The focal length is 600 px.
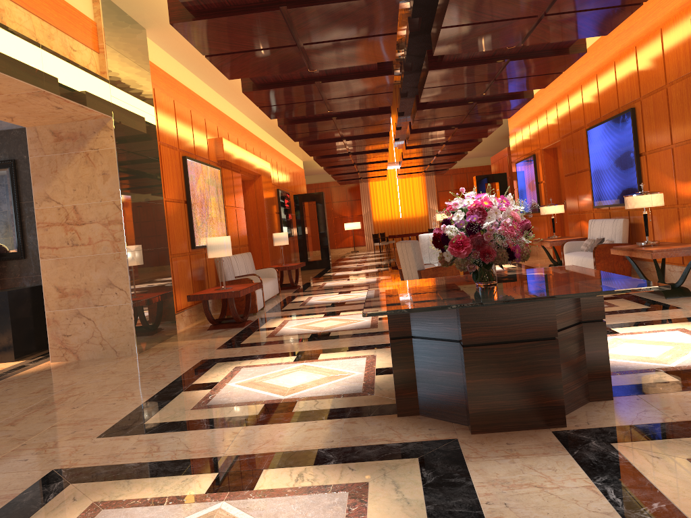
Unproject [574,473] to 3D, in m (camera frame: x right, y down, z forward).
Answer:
(1.03, 1.07, 2.69)

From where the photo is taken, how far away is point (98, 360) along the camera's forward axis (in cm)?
676

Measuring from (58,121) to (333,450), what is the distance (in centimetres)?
530

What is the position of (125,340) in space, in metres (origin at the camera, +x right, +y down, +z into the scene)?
(-2.53, 1.21, 6.86)

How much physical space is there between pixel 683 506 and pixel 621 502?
0.22 meters

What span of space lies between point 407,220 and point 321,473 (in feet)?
92.1

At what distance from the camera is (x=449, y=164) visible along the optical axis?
75.8 feet

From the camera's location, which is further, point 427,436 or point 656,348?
point 656,348

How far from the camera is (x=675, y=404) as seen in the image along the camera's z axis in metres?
3.46

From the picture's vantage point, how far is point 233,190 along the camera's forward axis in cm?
1239

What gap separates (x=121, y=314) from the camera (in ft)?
22.5

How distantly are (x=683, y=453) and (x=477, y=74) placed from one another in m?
6.94

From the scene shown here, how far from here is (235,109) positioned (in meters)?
13.4

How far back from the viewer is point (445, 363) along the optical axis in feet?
11.6

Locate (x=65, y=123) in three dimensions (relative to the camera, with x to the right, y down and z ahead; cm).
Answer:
(-321, -128, 687)

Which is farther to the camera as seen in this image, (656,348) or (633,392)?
(656,348)

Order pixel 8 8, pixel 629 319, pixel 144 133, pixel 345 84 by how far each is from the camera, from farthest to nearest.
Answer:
pixel 345 84 > pixel 144 133 > pixel 629 319 > pixel 8 8

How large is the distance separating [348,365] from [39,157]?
441 cm

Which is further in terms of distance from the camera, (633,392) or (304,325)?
(304,325)

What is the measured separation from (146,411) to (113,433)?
1.49ft

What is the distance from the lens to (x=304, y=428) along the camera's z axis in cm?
368

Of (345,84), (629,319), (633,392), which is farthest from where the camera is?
(345,84)

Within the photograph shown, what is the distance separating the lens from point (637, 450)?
2868 mm
